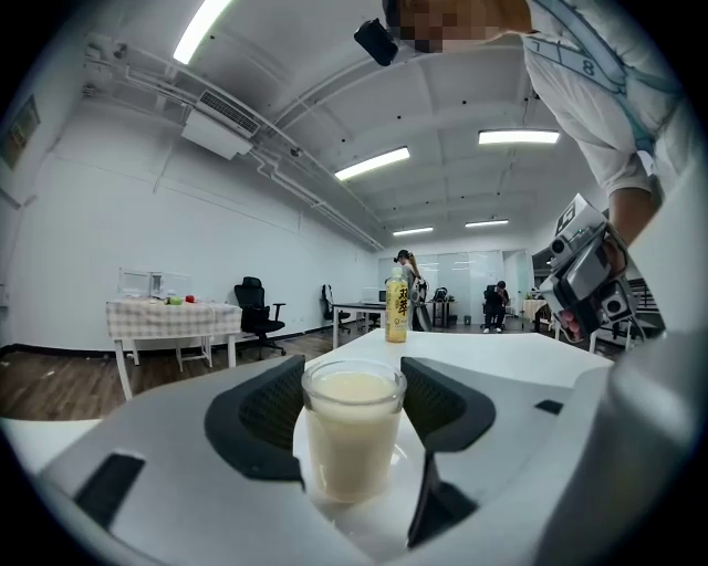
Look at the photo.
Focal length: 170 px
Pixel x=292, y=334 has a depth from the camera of 3.2 m.
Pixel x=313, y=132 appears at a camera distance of 2.3 m.
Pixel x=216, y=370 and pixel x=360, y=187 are 4.7 m apart.
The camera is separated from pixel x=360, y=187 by 4.0 m.
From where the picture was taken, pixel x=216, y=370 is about 1.4 m away.
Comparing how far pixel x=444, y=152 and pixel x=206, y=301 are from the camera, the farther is pixel x=444, y=152.
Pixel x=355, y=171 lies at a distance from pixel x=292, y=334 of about 3.2 m.
